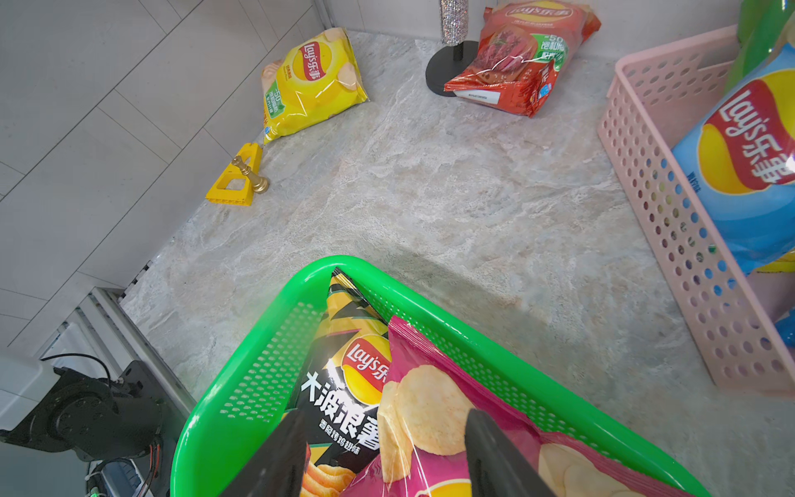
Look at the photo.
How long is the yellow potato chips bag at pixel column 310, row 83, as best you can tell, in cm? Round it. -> 19 cm
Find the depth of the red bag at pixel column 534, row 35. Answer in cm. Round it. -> 36 cm
